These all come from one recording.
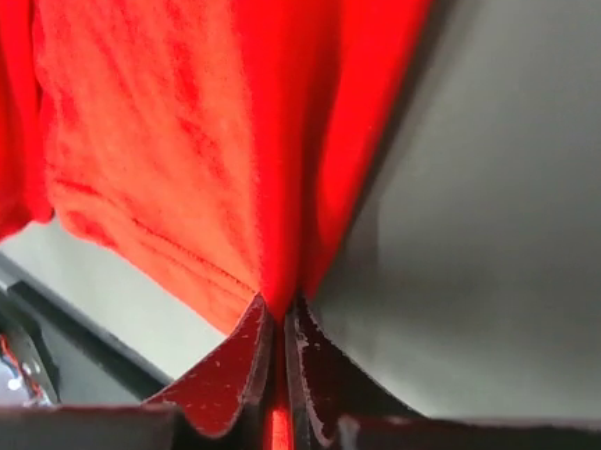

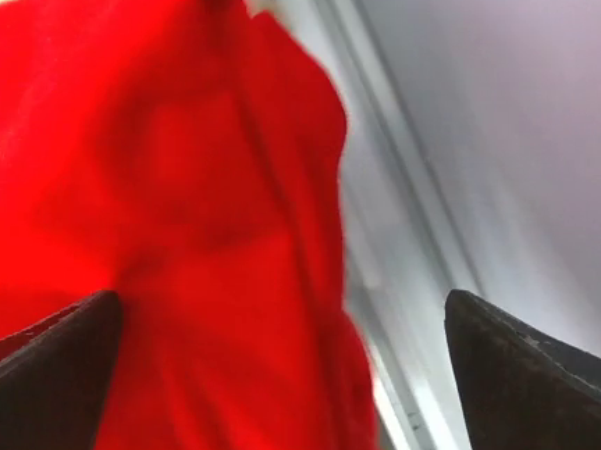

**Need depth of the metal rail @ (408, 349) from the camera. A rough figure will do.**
8 inches

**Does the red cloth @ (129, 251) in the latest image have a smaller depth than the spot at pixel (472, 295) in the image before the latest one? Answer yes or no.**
No

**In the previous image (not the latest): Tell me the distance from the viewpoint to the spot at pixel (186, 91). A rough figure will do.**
5 inches

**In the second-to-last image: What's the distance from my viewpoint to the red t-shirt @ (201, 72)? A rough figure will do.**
5 inches

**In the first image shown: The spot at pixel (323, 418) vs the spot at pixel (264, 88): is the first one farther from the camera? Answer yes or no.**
No

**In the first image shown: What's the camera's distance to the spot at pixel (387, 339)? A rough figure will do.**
5 inches

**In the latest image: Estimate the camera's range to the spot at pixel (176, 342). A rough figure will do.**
6 inches

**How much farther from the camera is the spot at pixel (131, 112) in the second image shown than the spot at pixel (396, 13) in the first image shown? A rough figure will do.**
2 inches

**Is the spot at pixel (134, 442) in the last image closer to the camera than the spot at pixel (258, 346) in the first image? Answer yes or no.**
No

